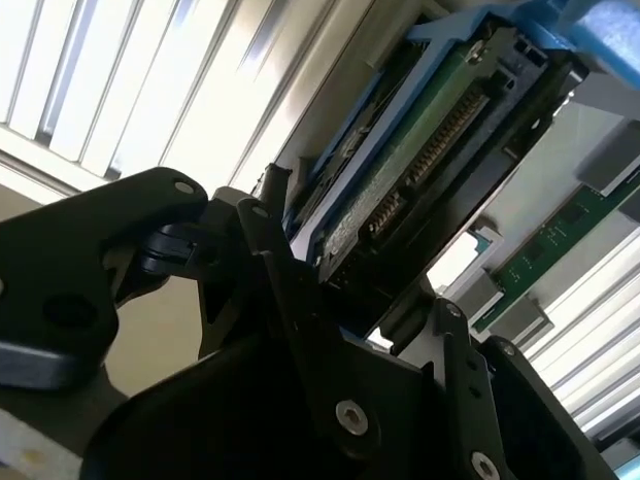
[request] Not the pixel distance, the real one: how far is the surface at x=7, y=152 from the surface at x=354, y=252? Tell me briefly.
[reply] 24.0 cm or so.
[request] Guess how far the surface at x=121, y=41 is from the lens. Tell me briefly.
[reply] 20.9 cm, roughly.
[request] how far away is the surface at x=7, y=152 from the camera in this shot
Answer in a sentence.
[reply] It's roughly 24.3 cm from the lens.
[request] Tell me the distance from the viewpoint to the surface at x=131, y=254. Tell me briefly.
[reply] About 9.1 cm from the camera.
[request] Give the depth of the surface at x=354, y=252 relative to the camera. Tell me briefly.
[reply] Depth: 12.0 cm.
